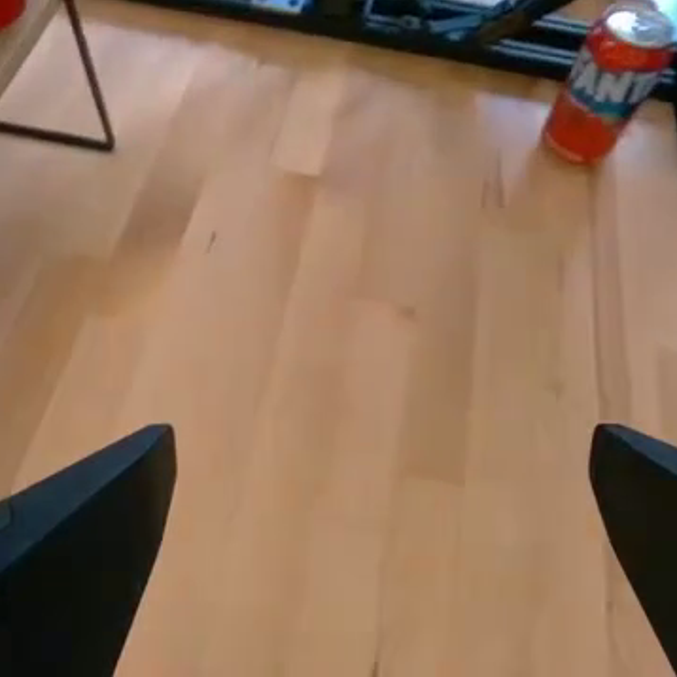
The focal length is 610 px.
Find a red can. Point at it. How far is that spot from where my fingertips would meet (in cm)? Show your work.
Where the fingertips would meet: at (376, 450), depth ≈ 11.0 cm
Red can: at (623, 61), depth ≈ 46.1 cm
Forward = object depth − fingertip depth = 46.1 − 11.0 = 35.1 cm
Right of the fingertips ≈ 22.1 cm
Down from the fingertips ≈ -23.3 cm
Total distance = √(forward² + right² + down²) = √(35.1² + 22.1² + (-23.3)²) = 47.6 cm
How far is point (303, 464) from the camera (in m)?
0.40
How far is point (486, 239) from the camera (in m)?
0.51
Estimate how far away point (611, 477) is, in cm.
9.6
